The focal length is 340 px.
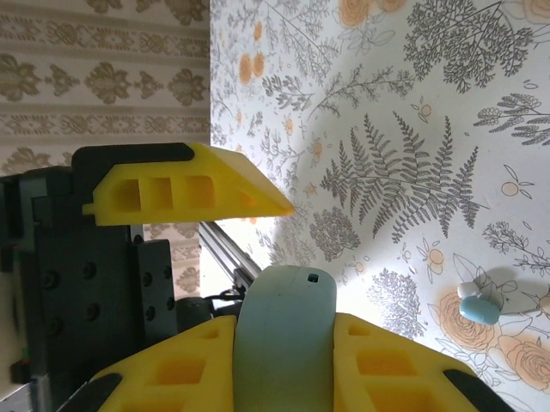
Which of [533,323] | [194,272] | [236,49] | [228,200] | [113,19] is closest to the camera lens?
[228,200]

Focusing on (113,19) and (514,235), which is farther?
(113,19)

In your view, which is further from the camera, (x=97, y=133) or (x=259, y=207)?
(x=97, y=133)

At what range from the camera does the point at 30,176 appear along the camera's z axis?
0.11 meters

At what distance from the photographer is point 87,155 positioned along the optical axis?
108 mm

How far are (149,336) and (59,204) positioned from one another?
7.2 centimetres

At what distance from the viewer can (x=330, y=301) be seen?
0.298 feet

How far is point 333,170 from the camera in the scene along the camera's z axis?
1.041 feet

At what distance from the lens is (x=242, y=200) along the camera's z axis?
0.354ft

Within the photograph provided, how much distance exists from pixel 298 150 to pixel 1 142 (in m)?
0.50

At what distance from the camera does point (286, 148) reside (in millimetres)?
386

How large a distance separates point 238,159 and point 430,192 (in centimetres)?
16.1

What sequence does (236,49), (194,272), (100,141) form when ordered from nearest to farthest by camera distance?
1. (236,49)
2. (100,141)
3. (194,272)

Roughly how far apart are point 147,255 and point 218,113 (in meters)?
0.45

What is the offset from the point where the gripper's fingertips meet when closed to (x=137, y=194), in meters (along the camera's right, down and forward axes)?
(-0.049, -0.039, 0.020)

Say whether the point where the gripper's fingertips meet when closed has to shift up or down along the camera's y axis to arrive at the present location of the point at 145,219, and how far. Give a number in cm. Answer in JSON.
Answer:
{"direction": "up", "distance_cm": 3.1}

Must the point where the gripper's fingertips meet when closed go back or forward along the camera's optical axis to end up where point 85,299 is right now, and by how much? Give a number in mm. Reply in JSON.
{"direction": "forward", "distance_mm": 29}

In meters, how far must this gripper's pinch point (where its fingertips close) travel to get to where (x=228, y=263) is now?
0.53

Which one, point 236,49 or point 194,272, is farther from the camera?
point 194,272

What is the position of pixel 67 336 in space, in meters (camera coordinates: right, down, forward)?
(-0.073, 0.045, 0.115)

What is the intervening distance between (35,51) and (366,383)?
66.2 centimetres

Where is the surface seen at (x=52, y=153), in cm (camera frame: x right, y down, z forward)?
(-38.6, -9.0, 57.1)

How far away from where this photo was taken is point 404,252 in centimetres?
25.6

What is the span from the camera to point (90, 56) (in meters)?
0.55

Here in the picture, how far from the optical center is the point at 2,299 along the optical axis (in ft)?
0.37

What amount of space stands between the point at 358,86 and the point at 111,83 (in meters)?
0.48

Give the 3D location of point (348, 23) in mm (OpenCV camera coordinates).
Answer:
(59, -152, 278)
